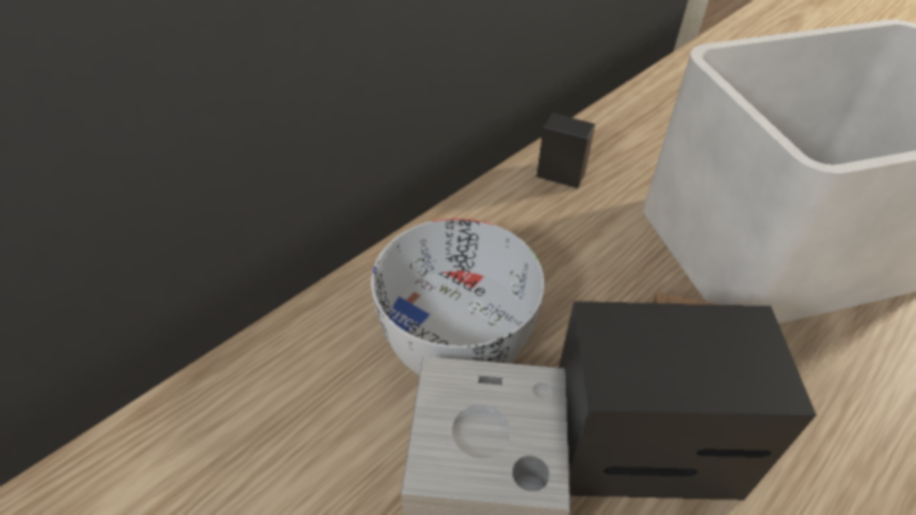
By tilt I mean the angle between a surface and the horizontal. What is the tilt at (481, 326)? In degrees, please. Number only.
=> 0
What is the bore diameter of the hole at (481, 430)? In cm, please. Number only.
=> 2.9
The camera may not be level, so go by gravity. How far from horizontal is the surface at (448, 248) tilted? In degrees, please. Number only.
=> 82
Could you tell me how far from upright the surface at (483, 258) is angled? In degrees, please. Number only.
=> 11
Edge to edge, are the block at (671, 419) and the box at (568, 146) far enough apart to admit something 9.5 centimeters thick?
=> Yes
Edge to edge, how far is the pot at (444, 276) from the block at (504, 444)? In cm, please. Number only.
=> 1.0
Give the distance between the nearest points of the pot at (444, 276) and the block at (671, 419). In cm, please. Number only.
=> 2.6
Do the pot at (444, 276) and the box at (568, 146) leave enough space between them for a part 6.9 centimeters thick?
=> Yes
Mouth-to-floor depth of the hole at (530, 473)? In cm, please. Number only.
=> 2.0
